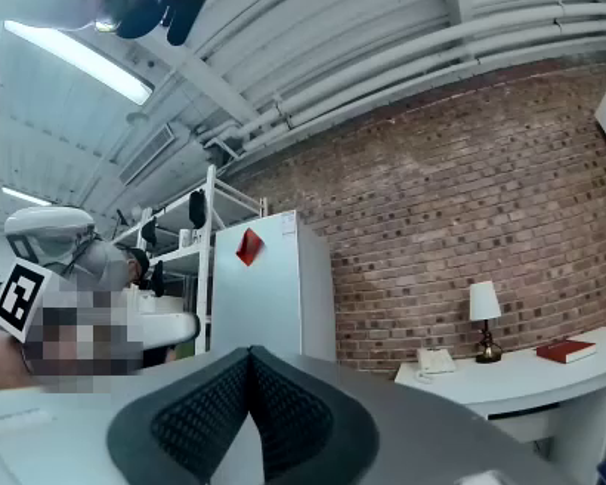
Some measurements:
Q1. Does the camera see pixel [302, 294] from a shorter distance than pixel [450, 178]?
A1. Yes.

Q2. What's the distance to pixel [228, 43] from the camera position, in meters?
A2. 1.30

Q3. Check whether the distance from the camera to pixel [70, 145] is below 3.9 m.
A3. Yes.

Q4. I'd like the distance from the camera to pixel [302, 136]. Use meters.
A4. 1.95

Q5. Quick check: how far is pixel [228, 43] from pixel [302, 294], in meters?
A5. 1.85

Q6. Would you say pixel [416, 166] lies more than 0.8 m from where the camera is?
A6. Yes.

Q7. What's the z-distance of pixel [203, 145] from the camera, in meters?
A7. 1.93

